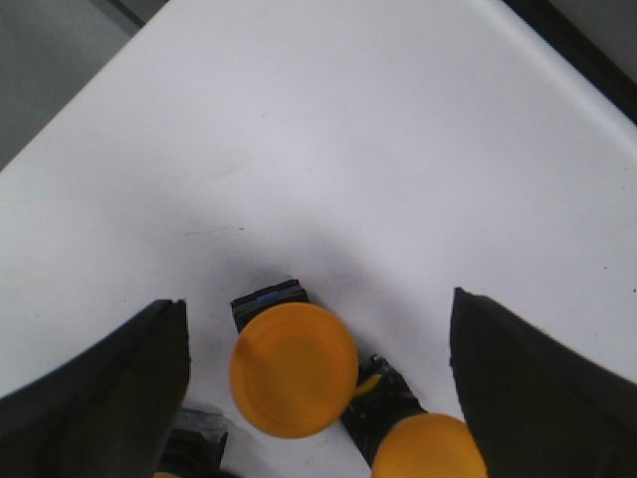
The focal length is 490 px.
(1) Depth reading at the point at 145,99? [cm] Format: JSON
Solution: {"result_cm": 21.6}
(2) Which of the point at 600,114 and the point at 205,355 is the camera farther from? Format: JSON
Solution: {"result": "point at 600,114"}
(3) What's the camera depth reading for the white table at 328,149? [cm] Format: JSON
Solution: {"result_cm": 22.8}
(4) How far from the camera would you say the point at 321,164 is? [cm] Format: JSON
Solution: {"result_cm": 22.7}
(5) does the point at 26,265 sit closer to the lens than the point at 159,363 does
Format: JSON
Solution: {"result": false}
